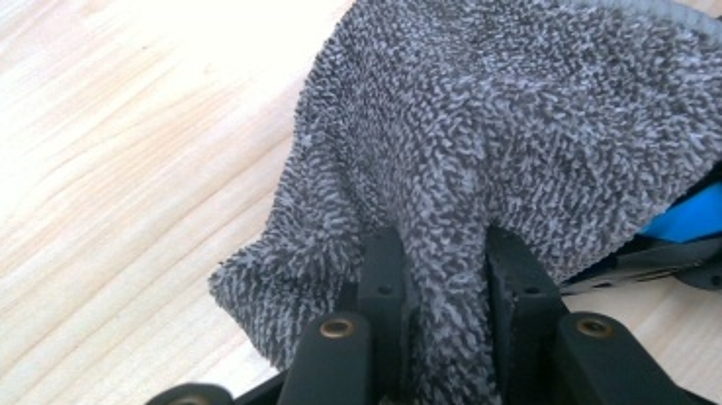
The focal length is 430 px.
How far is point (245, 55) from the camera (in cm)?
18.2
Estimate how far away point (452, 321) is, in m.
0.079
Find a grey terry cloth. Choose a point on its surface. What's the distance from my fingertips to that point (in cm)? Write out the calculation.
Where the fingertips would meet: pixel (437, 263), depth ≈ 11.4 cm
Grey terry cloth: pixel (531, 116), depth ≈ 9.3 cm
Ahead = object depth - fingertip depth = 9.3 - 11.4 = -2.1 cm
Right of the fingertips ≈ 1.9 cm
Down from the fingertips ≈ -3.3 cm
Straight-line distance = √(ahead² + right² + down²) = √((-2.1)² + 1.9² + (-3.3)²) = 4.3 cm
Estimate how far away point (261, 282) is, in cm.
9.5
